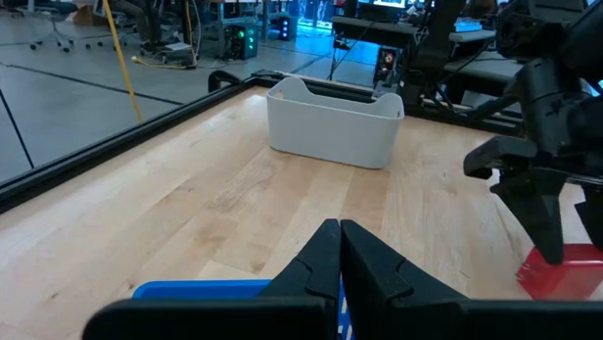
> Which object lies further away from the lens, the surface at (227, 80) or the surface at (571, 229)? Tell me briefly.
The surface at (227, 80) is further.
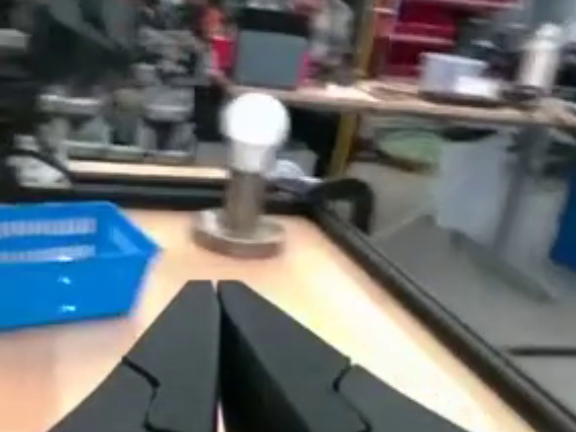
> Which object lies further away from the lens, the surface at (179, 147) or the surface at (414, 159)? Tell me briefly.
The surface at (414, 159) is further.
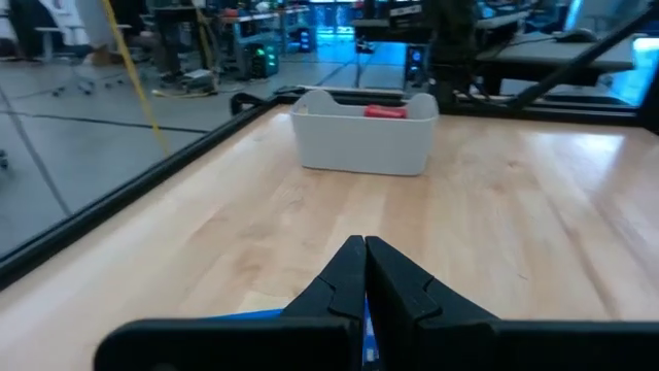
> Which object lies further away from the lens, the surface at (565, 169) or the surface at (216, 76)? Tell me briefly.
The surface at (216, 76) is further.
